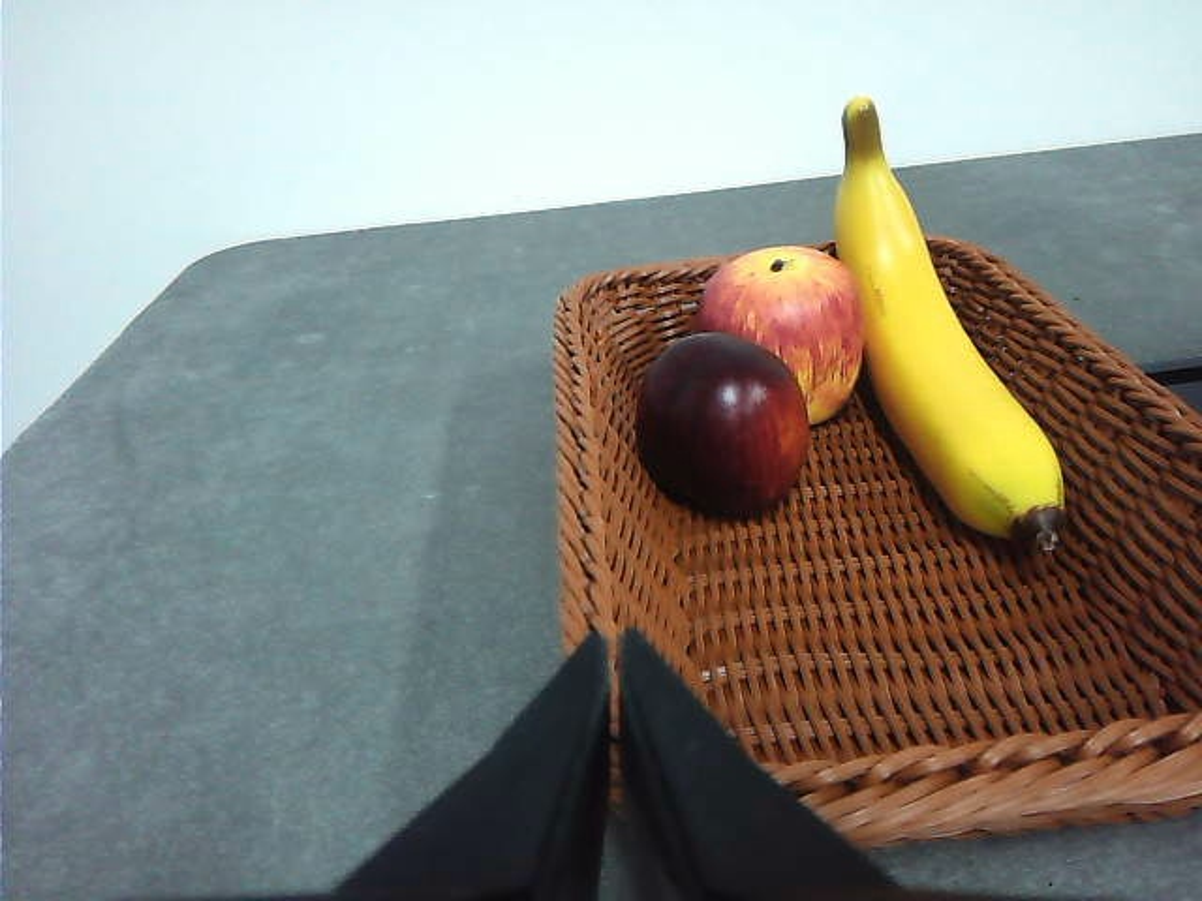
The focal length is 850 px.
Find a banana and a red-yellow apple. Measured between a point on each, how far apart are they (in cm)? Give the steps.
Banana: pixel (930, 350), depth ≈ 32.4 cm
Red-yellow apple: pixel (793, 318), depth ≈ 32.9 cm
Gap across the image ≈ 5.2 cm
Depth gap = 32.9 - 32.4 = 0.5 cm
Distance = √(gap across the image² + depth gap²) = √(5.2² + 0.5²) = 5.2 cm
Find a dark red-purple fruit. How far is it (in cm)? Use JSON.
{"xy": [725, 425], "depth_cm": 29.3}
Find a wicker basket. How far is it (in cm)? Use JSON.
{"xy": [904, 733], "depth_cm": 23.8}
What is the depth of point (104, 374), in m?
0.50
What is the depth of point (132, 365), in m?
0.50
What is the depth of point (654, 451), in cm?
31.3
